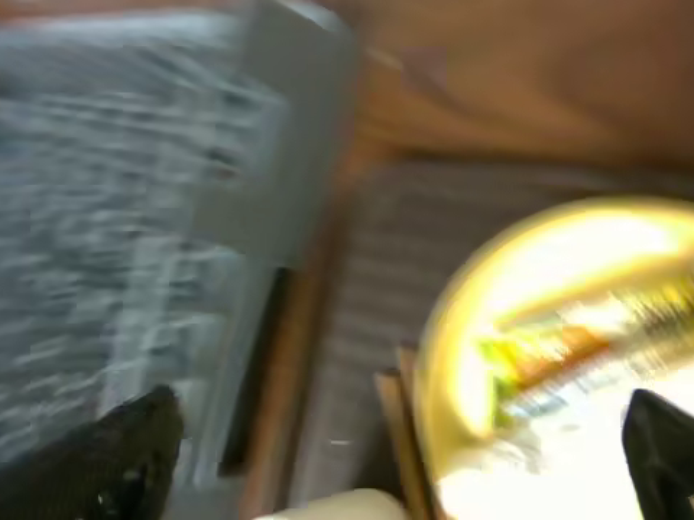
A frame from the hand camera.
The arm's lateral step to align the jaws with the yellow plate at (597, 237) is 3.7 in to the right.
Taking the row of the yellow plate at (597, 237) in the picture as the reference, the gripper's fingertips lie below it.
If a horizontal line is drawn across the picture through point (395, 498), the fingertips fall above it.
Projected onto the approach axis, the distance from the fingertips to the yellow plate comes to 5.2 in.
